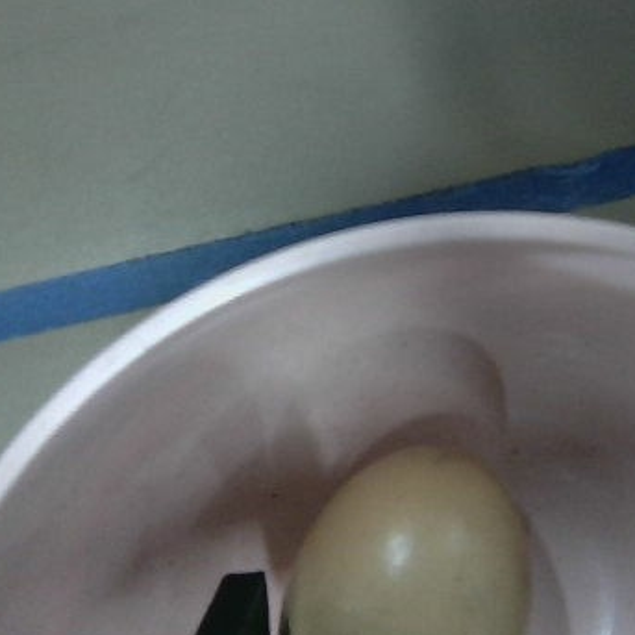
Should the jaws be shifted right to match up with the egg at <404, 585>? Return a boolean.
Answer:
false
